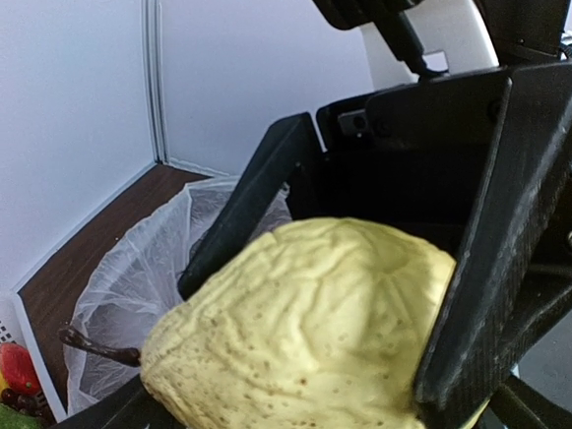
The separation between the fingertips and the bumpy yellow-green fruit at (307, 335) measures 2.0 inches.
